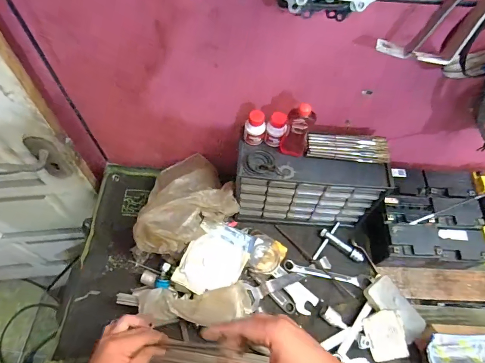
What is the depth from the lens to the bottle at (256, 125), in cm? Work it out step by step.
Edges: (257, 109), (252, 145)
Physical size across the line of sight ~ 7.0 cm
Apparent size = sqrt((257 - 252)**2 + (145 - 109)**2) = 36 px
Focal length ~ 320 px
Distance = focal length * physical size / apparent size = 320 * 7.0 / 36 = 62.2 cm
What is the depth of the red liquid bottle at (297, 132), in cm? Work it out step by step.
Edges: (306, 102), (291, 155)
Physical size across the line of sight ~ 10.0 cm
Apparent size = sqrt((306 - 291)**2 + (155 - 102)**2) = 55 px
Distance = focal length * physical size / apparent size = 320 * 10.0 / 55 = 58.2 cm
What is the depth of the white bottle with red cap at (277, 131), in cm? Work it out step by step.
Edges: (284, 112), (267, 145)
Physical size across the line of sight ~ 7.0 cm
Apparent size = sqrt((284 - 267)**2 + (145 - 112)**2) = 37 px
Distance = focal length * physical size / apparent size = 320 * 7.0 / 37 = 60.5 cm
